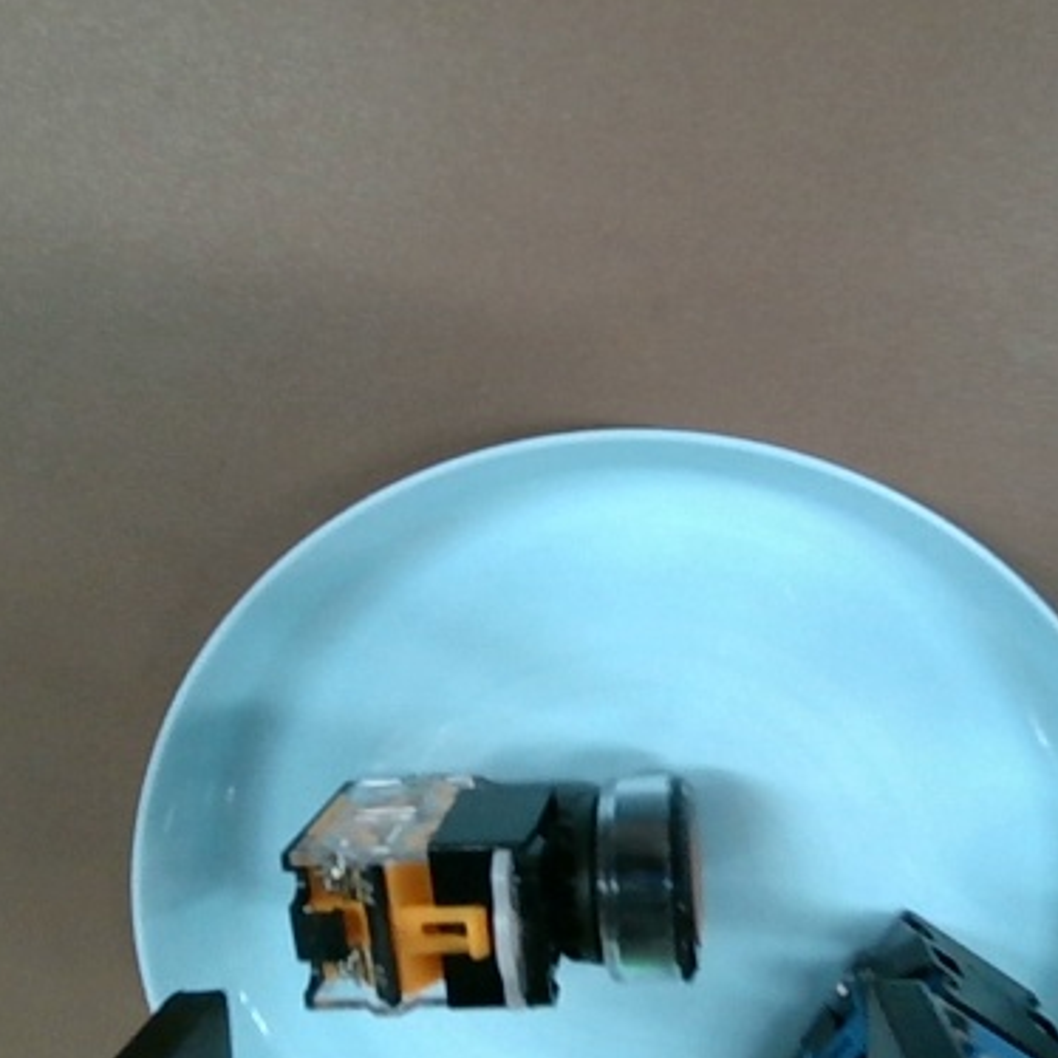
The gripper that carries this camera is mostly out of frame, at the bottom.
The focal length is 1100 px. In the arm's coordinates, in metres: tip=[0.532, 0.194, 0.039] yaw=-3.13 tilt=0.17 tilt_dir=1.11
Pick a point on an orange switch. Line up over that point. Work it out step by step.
Orange switch: pixel (485, 895)
Going straight down, the gripper lands at: (570, 948)
Error right in the picture ≈ -0.013 m
Error up in the picture ≈ 0.012 m
Picture right, in the arm's axes = (cos(yaw), sin(yaw)) = (cos(-3.13), sin(-3.13)) = (-1.000, -0.012)
Picture up, in the arm's axes = (-sin(yaw), cos(yaw)) = (0.012, -1.000)
Move = error right * picture right + error up * picture up = -0.013 * (-1.000, -0.012) + 0.012 * (0.012, -1.000) = (0.013, -0.012) m
Target = tip + move = (0.532, 0.194) + (0.013, -0.012) = (0.545, 0.182) m
Length of the move = sqrt(0.013^2 + (-0.012)^2) = 0.018 m
Lined up to begin with (within 0.02 m)? 0.018 < 0.02, so yes
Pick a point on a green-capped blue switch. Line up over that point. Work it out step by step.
Green-capped blue switch: pixel (833, 1048)
Going straight down, the gripper lands at: (570, 948)
Error right in the picture ≈ 0.045 m
Error up in the picture ≈ -0.029 m
Picture right, in the arm's axes = (cos(yaw), sin(yaw)) = (cos(-3.13), sin(-3.13)) = (-1.000, -0.012)
Picture up, in the arm's axes = (-sin(yaw), cos(yaw)) = (0.012, -1.000)
Move = error right * picture right + error up * picture up = 0.045 * (-1.000, -0.012) + (-0.029) * (0.012, -1.000) = (-0.045, 0.028) m
Target = tip + move = (0.532, 0.194) + (-0.045, 0.028) = (0.487, 0.222) m
Length of the move = sqrt((-0.045)^2 + 0.028^2) = 0.053 m
Lined up to begin with (within 0.02 m)? 0.053 >= 0.02, so no
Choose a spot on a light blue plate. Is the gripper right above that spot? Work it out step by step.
Light blue plate: pixel (646, 538)
Going straight down, the gripper lands at: (570, 948)
Error right in the picture ≈ 0.012 m
Error up in the picture ≈ 0.063 m
Picture right, in the arm's axes = (cos(yaw), sin(yaw)) = (cos(-3.13), sin(-3.13)) = (-1.000, -0.012)
Picture up, in the arm's axes = (-sin(yaw), cos(yaw)) = (0.012, -1.000)
Move = error right * picture right + error up * picture up = 0.012 * (-1.000, -0.012) + 0.063 * (0.012, -1.000) = (-0.011, -0.063) m
Target = tip + move = (0.532, 0.194) + (-0.011, -0.063) = (0.521, 0.131) m
Length of the move = sqrt((-0.011)^2 + (-0.063)^2) = 0.064 m
Lined up (within 0.02 m)? 0.064 >= 0.02, so no
